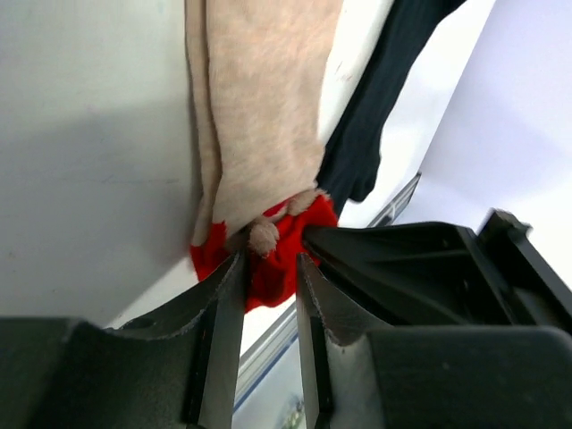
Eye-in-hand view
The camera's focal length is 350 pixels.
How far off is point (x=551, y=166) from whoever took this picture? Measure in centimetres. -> Point (x=551, y=166) sits about 58.7 cm away.
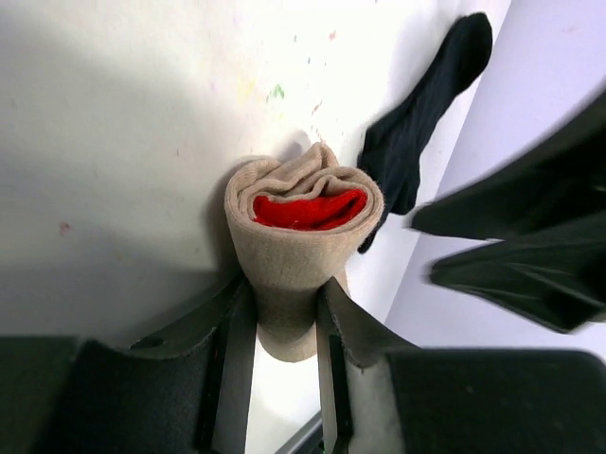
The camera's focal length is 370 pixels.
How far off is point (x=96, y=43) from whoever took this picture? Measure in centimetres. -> Point (x=96, y=43) sits about 6.9 cm away.
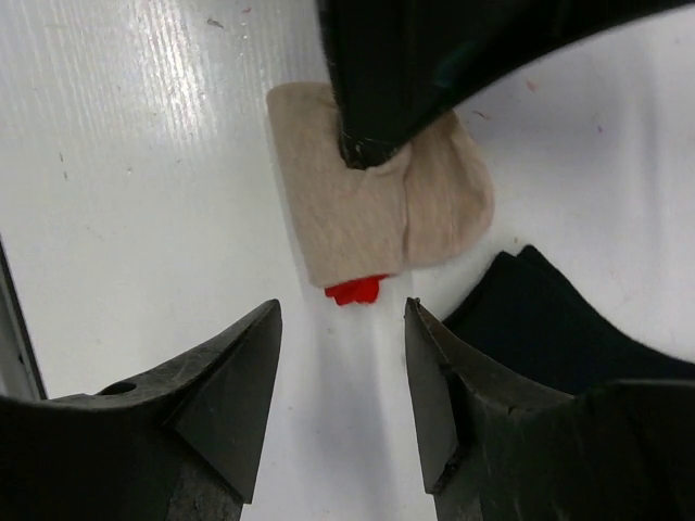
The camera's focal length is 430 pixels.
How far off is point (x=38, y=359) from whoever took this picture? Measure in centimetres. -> Point (x=38, y=359) sits about 19.7 cm away.
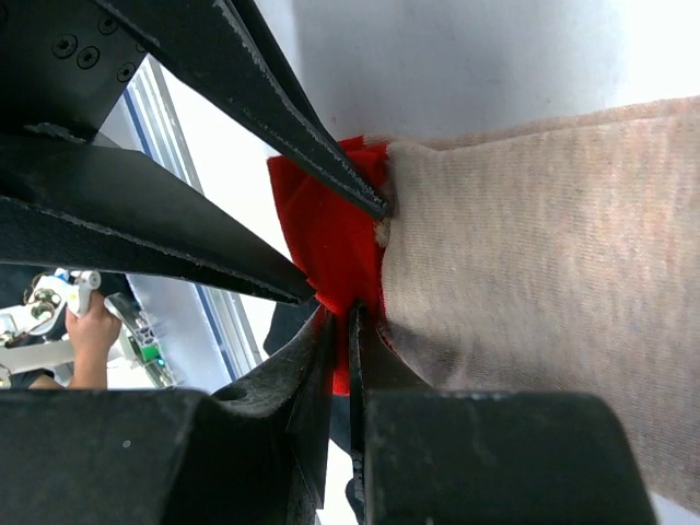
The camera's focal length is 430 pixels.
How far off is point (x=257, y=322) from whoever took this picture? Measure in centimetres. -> Point (x=257, y=322) sits about 28.0 cm away.
